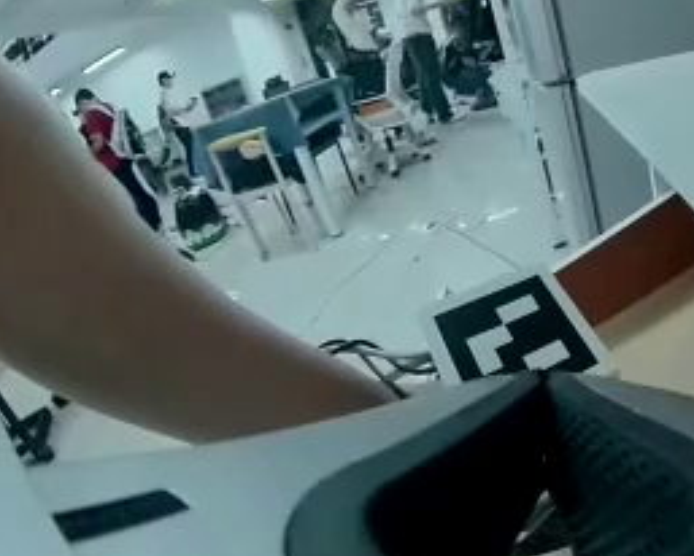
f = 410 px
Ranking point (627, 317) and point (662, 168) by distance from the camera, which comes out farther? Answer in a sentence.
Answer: When point (627, 317) and point (662, 168) are compared by camera distance, the farther is point (627, 317).
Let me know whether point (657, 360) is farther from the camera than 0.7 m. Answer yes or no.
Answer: No.
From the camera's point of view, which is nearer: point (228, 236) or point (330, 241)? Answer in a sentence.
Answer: The nearer to the camera, of point (228, 236) and point (330, 241), is point (330, 241).
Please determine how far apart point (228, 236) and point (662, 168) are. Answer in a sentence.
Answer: Point (662, 168) lies at a distance from point (228, 236) of about 3.81 m.
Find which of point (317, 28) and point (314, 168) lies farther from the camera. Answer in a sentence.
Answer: Seen from the camera, of point (317, 28) and point (314, 168) the further one is point (317, 28).
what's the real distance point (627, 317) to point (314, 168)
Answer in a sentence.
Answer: From point (627, 317) to point (314, 168) it is 2.19 m.
